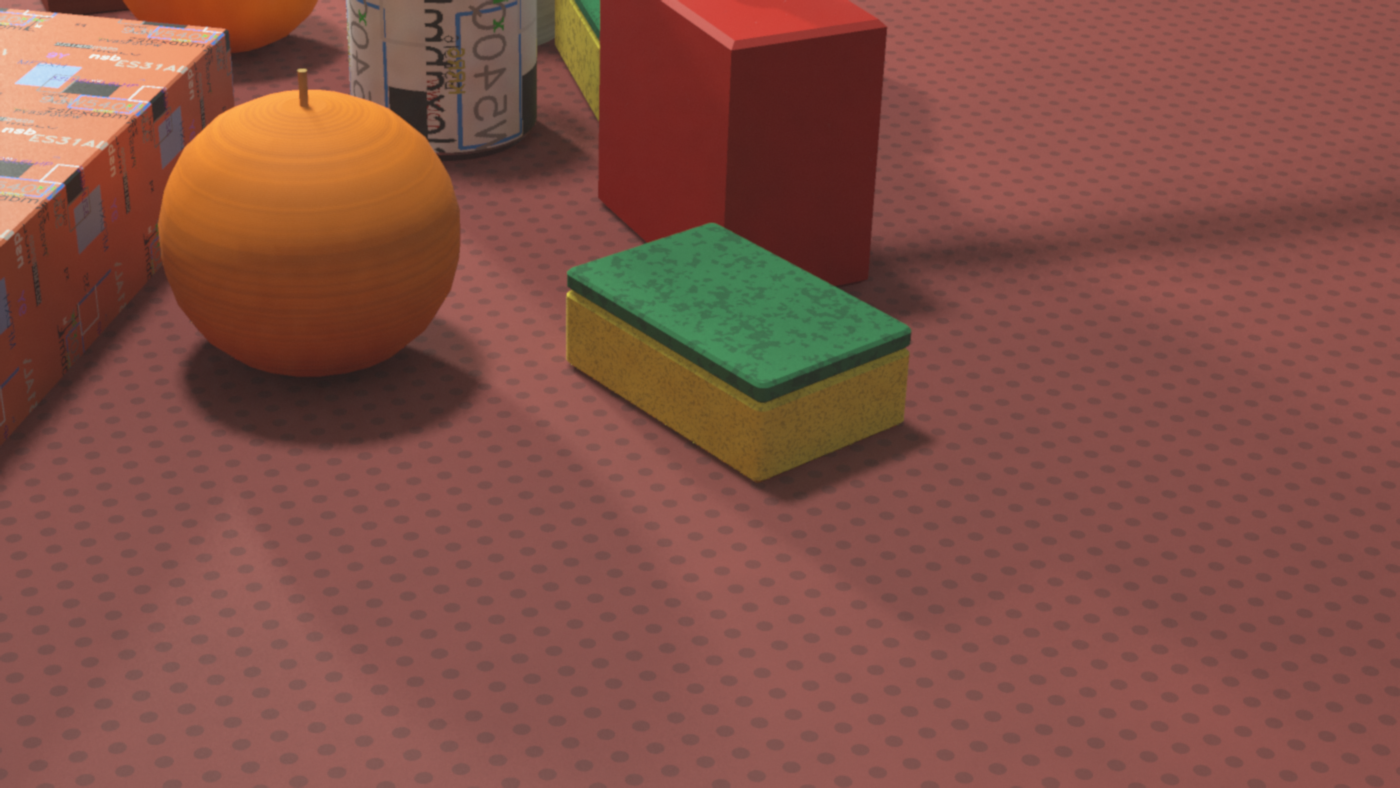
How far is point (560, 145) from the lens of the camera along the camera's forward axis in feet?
2.598

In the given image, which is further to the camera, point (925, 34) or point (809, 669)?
point (925, 34)

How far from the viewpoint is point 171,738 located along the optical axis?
493 millimetres

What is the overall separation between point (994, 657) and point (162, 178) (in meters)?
0.313

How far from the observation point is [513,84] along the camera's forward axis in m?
0.772

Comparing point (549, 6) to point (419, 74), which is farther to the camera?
point (549, 6)

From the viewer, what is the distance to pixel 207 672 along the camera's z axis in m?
0.515

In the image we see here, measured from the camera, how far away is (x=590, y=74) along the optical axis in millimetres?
814

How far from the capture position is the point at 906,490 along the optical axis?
595 millimetres

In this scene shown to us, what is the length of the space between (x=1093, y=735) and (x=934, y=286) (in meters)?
0.228

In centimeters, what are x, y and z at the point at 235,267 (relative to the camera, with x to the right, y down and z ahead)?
(-12.4, -3.4, 59.4)

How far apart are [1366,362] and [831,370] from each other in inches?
7.11

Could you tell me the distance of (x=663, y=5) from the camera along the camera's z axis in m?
0.673

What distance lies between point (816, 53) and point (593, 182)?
135 mm

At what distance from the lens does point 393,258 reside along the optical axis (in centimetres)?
60.1

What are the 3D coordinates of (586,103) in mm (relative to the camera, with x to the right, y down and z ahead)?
(-42, -108, 827)

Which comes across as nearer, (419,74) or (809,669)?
(809,669)
